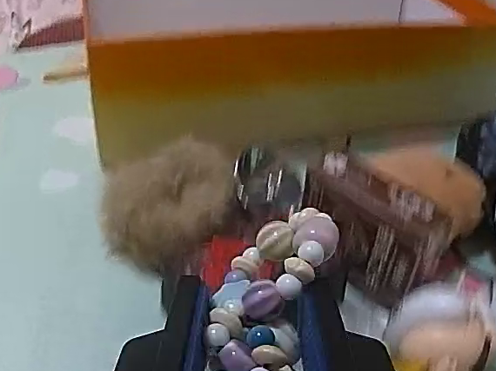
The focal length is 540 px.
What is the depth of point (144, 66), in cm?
21.6
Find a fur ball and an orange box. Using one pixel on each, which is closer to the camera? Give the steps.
Fur ball: pixel (166, 202), depth ≈ 19.3 cm
Orange box: pixel (239, 49), depth ≈ 23.2 cm
Compare the depths: 19.3 < 23.2
Closer: fur ball
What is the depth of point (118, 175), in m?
0.196
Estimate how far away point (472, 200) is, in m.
0.191
